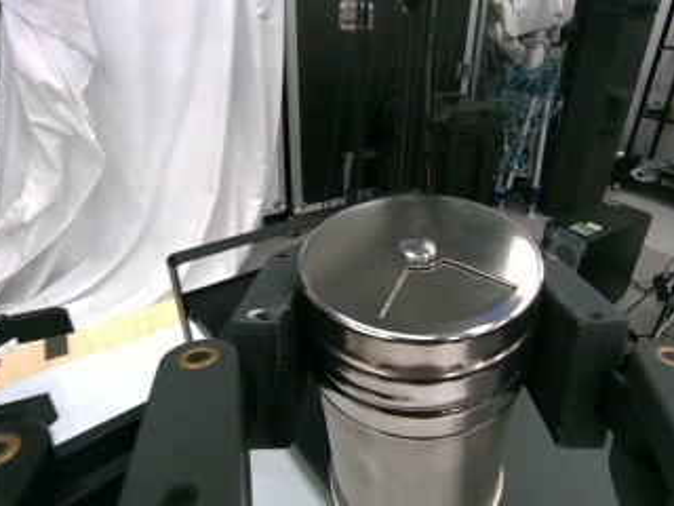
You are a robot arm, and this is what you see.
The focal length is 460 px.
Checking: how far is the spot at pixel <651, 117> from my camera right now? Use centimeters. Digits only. 251.8
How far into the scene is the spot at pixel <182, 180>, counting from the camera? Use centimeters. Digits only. 165.4
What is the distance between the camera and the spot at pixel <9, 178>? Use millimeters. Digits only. 1436
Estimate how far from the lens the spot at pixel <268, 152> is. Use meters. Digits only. 1.810
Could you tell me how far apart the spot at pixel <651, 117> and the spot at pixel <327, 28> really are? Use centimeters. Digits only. 199.4
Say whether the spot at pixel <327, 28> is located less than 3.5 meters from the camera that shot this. yes
